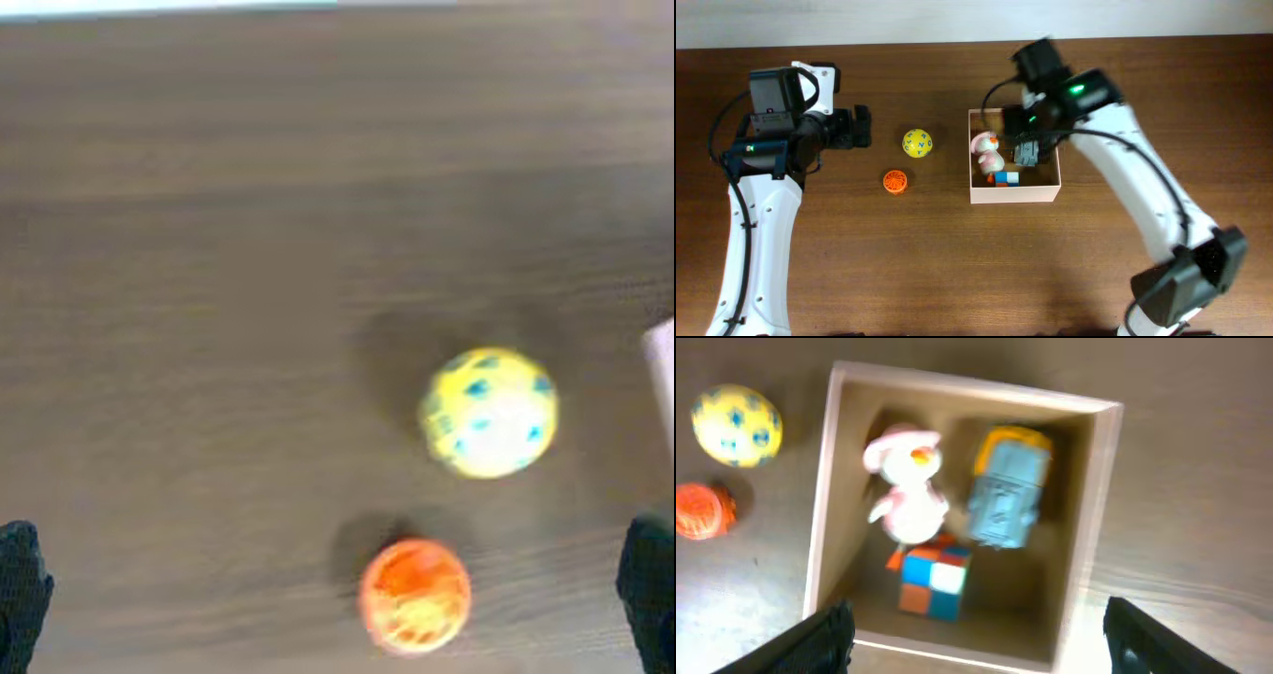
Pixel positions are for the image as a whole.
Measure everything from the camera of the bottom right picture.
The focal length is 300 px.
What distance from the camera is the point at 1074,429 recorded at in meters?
0.257

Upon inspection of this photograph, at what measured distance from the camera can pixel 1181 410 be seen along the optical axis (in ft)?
0.940

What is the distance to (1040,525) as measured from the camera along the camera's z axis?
0.981 feet

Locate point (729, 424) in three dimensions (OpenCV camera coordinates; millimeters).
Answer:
(-205, -68, 252)

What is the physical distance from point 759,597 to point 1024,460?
12.42 inches

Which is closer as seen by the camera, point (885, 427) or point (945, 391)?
point (945, 391)

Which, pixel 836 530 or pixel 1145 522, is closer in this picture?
pixel 836 530

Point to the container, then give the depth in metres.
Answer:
(974, 390), 0.200 metres

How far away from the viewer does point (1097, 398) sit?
0.291 m

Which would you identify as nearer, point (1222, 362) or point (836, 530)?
point (836, 530)

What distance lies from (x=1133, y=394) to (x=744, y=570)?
1.443 ft

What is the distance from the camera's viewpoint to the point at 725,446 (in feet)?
0.841

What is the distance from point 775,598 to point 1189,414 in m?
0.461

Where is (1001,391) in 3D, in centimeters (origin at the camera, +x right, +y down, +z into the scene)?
(2.0, -7.5, 19.8)

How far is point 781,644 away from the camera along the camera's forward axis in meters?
0.066

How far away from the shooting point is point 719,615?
32.8 centimetres

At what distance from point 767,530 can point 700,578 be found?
0.095m

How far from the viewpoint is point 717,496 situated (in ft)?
0.995
